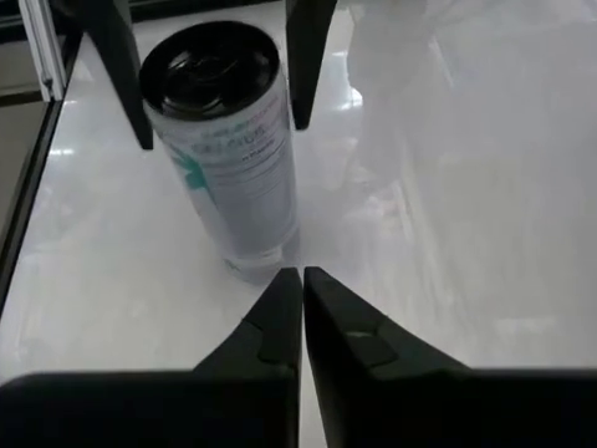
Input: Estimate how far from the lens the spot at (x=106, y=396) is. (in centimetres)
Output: roughly 3.4 centimetres
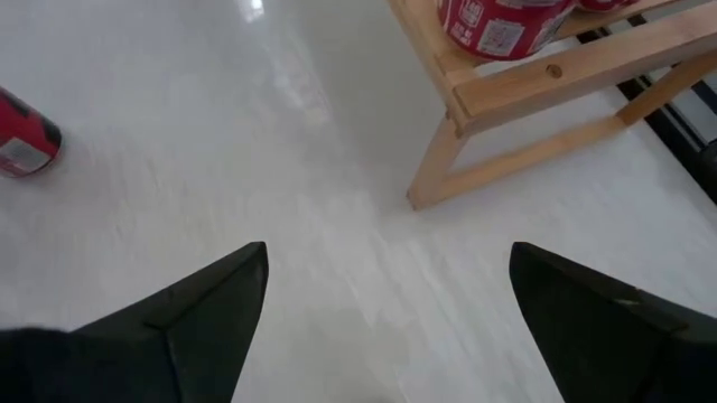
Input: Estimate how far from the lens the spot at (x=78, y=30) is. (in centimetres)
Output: roughly 41.1 centimetres
